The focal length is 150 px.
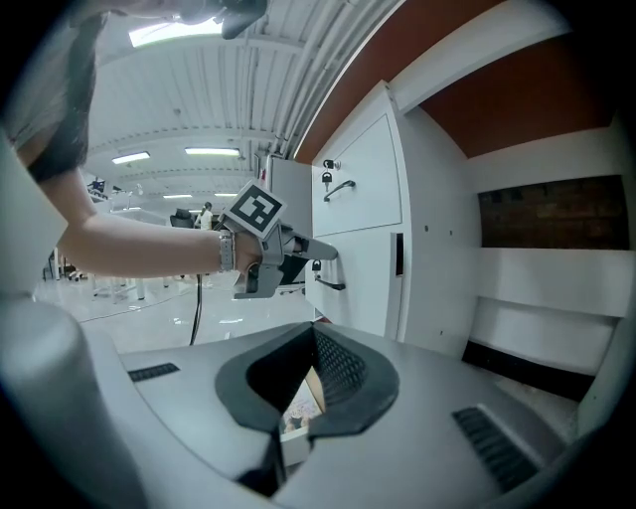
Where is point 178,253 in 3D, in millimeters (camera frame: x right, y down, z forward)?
(-171, 4, 151)

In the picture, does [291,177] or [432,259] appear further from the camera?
[291,177]

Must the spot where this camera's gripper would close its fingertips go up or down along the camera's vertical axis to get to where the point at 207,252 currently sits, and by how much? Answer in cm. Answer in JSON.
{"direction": "up", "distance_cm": 5.0}

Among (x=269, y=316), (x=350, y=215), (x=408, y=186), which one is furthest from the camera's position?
(x=269, y=316)

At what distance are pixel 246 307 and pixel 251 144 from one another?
3.667 meters

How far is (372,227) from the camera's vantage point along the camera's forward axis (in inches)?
8.89

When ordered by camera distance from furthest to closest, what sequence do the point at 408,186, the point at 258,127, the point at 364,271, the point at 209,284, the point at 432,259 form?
1. the point at 258,127
2. the point at 209,284
3. the point at 364,271
4. the point at 432,259
5. the point at 408,186

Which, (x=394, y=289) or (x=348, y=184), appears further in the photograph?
(x=348, y=184)

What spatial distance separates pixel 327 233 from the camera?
369mm

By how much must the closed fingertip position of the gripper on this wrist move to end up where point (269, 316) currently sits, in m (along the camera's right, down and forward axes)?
(-0.285, 0.382, 0.808)

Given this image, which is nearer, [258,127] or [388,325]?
[388,325]

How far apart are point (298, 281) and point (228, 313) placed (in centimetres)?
95.2

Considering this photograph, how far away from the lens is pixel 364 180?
235mm

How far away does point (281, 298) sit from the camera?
1250 mm

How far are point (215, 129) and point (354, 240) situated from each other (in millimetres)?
3782

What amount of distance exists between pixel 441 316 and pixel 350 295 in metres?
0.173

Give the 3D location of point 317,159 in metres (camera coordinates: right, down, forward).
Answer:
(0.009, -0.275, 0.418)

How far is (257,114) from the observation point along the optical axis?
2155 millimetres

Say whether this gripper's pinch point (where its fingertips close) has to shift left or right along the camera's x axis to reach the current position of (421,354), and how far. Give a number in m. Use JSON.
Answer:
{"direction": "right", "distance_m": 0.059}

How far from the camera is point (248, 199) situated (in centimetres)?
18.6

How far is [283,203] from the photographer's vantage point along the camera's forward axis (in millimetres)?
207

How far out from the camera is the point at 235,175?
13.113 feet

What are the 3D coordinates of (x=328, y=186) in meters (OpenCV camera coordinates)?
(0.034, -0.158, 0.356)

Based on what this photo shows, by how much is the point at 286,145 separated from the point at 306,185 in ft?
5.447

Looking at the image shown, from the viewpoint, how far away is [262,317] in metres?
0.894

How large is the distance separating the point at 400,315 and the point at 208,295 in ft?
5.118

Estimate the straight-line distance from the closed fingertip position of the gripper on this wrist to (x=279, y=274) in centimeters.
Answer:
12.4
